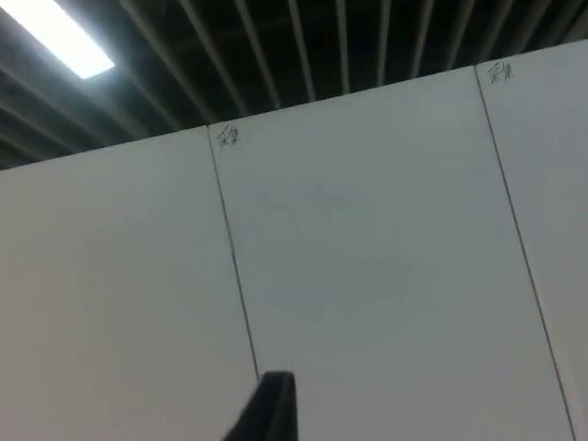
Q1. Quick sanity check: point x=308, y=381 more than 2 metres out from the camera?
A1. No

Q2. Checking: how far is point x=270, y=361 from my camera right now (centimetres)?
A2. 88.0 centimetres

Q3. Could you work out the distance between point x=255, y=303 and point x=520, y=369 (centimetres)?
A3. 35.9 centimetres

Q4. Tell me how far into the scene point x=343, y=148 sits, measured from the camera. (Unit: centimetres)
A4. 91.1 centimetres

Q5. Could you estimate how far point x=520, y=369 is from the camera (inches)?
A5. 33.1 inches

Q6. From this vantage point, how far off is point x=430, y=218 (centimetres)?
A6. 88.2 centimetres

